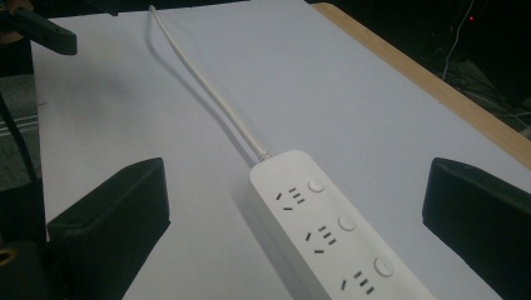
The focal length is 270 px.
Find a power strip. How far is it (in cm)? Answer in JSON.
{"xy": [347, 265], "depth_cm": 20.3}
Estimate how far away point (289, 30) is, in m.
0.503
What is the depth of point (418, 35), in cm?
166.5
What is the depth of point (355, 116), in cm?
36.6
